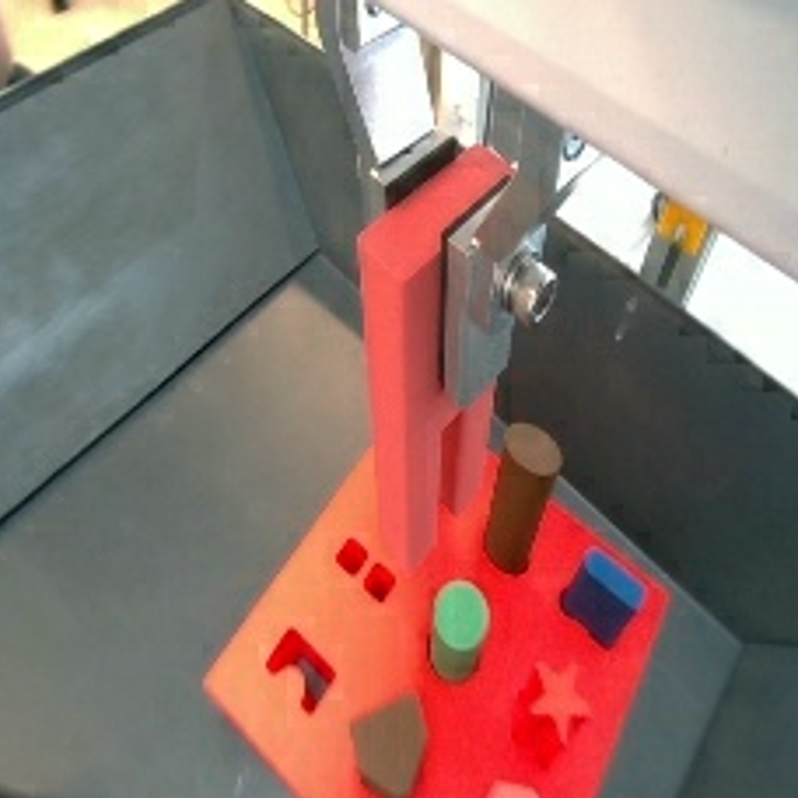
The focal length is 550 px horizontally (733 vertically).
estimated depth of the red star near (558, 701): 30.6 cm
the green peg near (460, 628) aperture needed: 3.3 cm
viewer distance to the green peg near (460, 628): 32.3 cm
